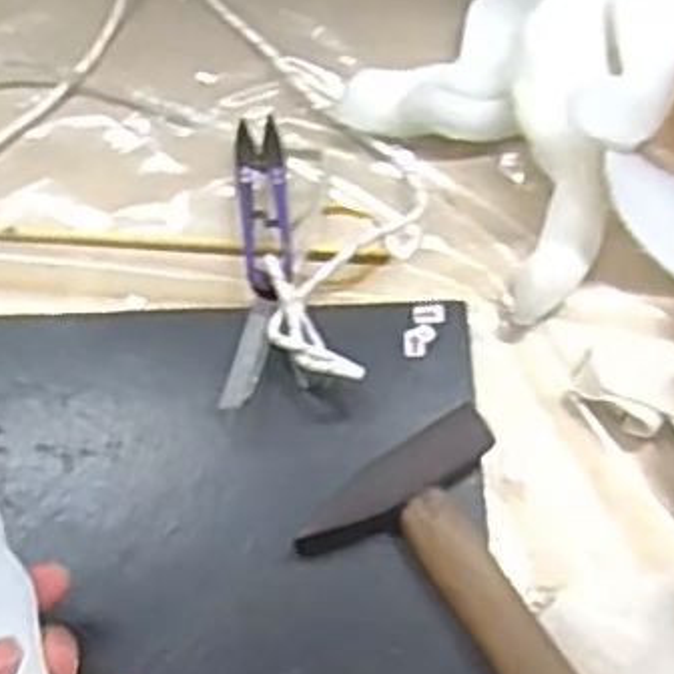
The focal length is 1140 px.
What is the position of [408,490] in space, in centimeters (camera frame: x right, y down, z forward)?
(2.6, 5.6, 41.1)

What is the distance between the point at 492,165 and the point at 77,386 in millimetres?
205

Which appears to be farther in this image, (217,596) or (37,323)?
(37,323)

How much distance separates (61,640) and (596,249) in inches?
10.58

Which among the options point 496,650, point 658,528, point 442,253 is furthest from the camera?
point 442,253

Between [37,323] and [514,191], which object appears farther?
[514,191]

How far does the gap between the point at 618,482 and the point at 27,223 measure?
0.881ft

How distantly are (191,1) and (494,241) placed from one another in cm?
18.1

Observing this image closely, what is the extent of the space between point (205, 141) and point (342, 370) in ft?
0.476

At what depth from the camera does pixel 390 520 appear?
1.342 ft

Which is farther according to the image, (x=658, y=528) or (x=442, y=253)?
(x=442, y=253)

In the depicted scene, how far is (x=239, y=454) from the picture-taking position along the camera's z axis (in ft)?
1.398

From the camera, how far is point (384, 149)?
19.86 inches

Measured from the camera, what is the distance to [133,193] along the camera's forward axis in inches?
19.57

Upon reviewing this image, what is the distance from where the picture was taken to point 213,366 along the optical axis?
1.437ft

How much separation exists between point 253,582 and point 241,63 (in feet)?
0.805

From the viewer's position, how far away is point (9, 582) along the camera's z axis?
0.353 metres

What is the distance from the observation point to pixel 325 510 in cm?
40.8

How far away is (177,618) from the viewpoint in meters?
0.404

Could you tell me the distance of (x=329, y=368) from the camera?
1.385ft

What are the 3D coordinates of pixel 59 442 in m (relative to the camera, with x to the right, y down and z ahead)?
(-0.106, 0.040, 0.428)

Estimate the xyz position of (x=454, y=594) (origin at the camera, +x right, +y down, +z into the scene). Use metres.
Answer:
(0.042, 0.092, 0.400)

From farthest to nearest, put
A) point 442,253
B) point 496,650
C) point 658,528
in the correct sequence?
1. point 442,253
2. point 658,528
3. point 496,650
